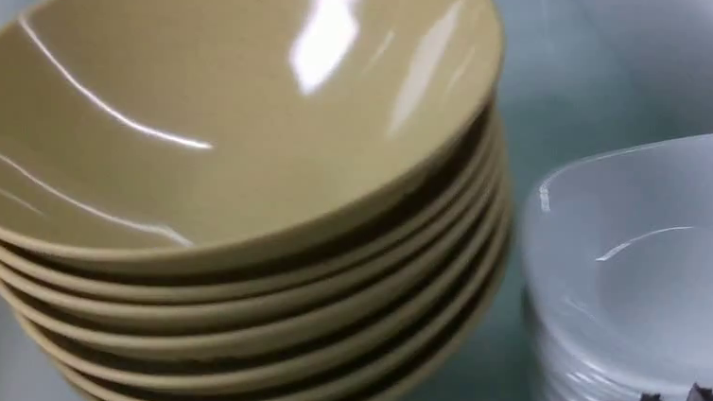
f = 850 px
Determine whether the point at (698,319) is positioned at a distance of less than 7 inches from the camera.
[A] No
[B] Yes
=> A
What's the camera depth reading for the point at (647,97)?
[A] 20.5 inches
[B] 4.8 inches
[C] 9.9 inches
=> A
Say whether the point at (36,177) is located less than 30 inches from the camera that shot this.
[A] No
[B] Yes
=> B
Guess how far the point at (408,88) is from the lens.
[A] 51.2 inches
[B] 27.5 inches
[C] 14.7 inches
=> C
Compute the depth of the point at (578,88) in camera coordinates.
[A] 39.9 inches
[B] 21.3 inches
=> B
